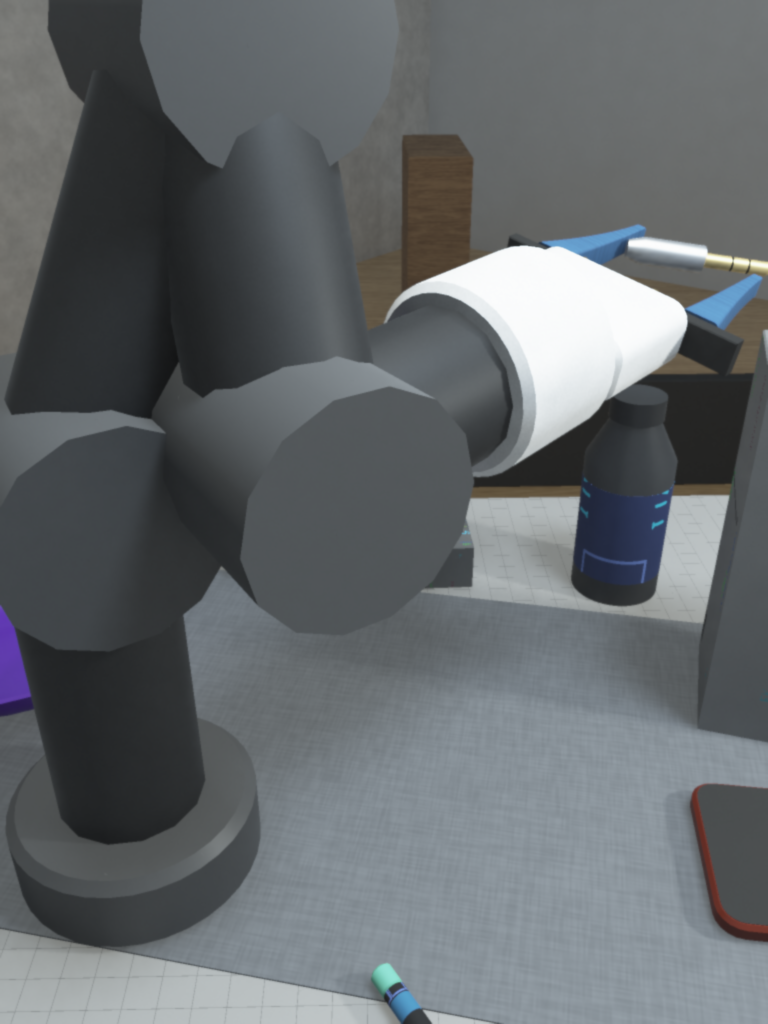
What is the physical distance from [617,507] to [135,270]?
1.068 feet

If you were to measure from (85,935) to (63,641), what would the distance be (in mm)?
133

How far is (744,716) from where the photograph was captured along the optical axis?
43.6 cm

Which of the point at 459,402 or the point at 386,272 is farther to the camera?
the point at 386,272

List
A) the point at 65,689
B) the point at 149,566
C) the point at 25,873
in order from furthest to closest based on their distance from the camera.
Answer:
the point at 25,873 → the point at 65,689 → the point at 149,566

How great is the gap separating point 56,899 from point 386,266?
3744 millimetres

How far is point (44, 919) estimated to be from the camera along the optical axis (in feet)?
1.141

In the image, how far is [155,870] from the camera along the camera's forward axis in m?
0.335

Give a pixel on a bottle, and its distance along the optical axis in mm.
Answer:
[625, 501], 506 mm

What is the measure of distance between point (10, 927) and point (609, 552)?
34.7cm

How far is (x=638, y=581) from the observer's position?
532mm

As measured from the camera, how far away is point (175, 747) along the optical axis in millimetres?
340

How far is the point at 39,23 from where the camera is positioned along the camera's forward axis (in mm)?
2561

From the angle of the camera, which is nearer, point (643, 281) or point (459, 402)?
point (459, 402)

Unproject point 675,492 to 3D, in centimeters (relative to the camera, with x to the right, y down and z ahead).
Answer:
(66.9, -4.5, 212.8)

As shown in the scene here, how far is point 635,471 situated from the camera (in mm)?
498

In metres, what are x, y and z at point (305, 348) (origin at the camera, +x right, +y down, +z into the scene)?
(-0.021, -0.045, 0.252)

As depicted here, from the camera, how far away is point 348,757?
43.2 centimetres
